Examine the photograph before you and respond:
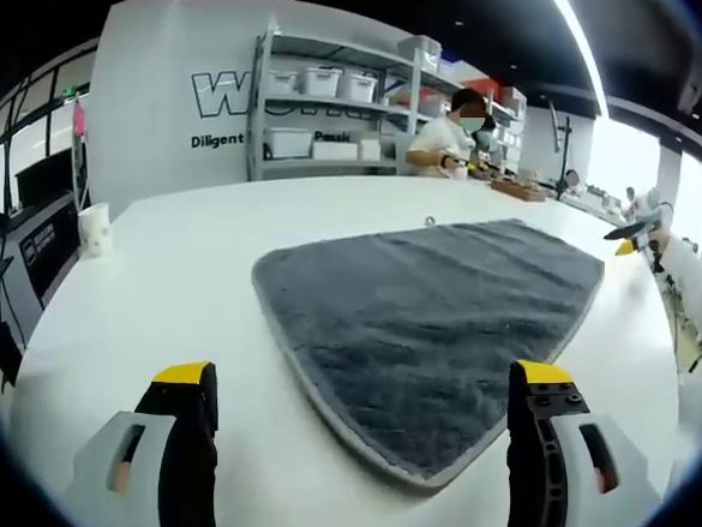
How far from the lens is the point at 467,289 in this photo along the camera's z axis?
28.2 cm

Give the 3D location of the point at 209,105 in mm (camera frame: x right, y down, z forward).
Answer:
(-1341, -1454, 1765)

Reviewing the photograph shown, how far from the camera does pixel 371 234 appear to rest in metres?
0.414

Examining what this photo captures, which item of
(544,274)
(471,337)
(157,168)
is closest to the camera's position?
(471,337)

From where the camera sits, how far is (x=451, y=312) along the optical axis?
0.240 metres

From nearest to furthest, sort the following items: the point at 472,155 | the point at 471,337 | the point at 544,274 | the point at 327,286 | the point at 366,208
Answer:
the point at 471,337 < the point at 327,286 < the point at 544,274 < the point at 366,208 < the point at 472,155

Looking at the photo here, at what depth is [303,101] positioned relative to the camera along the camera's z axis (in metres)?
1.917

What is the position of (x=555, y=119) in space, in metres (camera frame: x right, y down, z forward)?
(1.557, -1.091, 1.236)

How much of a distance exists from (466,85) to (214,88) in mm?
3917

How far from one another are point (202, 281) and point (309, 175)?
2522 millimetres

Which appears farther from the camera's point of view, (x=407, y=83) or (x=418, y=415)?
(x=407, y=83)

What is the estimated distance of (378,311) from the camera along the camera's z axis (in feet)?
0.781

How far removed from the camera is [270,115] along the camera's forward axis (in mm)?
2133

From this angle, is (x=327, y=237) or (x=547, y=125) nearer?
(x=327, y=237)

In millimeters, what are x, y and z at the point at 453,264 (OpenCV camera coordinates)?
(143, 2, 339)

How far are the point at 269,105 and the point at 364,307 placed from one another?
2555mm

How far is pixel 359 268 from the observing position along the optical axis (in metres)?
0.312

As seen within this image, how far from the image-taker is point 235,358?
7.20 inches

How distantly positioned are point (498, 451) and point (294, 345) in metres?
0.173

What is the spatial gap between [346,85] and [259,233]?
6.807ft

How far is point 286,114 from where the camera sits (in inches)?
86.91

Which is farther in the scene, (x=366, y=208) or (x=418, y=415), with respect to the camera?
(x=366, y=208)

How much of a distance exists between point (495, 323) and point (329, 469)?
0.670 feet
